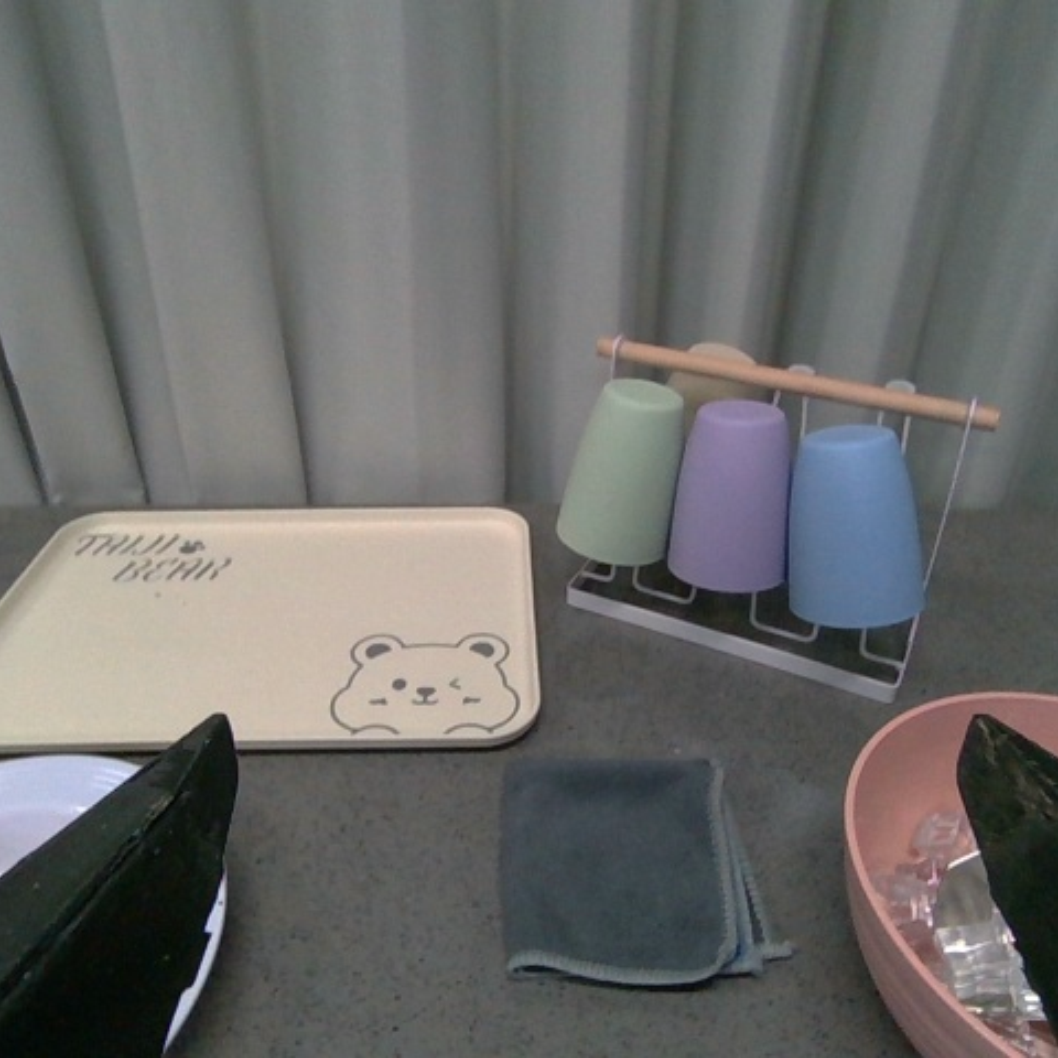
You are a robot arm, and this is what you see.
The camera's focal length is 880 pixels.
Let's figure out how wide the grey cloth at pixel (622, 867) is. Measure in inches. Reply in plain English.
About 4.8 in.
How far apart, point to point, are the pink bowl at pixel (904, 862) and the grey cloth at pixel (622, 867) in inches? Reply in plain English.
That's roughly 5.1 in.
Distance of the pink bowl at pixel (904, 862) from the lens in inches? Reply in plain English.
Its depth is about 15.8 in.
